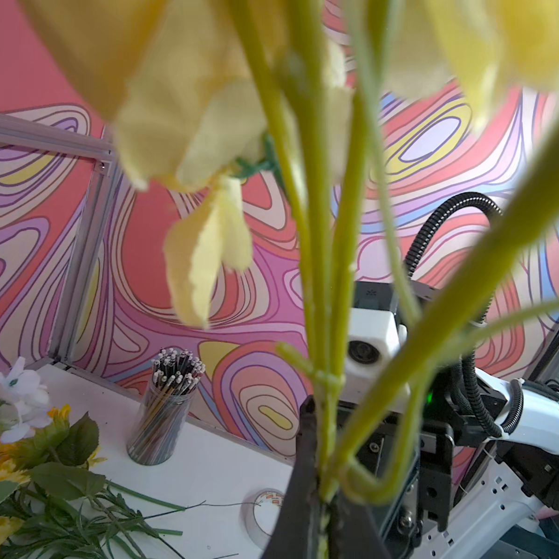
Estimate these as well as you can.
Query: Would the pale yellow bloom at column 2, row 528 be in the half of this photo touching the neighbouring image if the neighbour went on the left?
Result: Yes.
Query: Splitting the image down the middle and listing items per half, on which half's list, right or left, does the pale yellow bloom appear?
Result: Left.
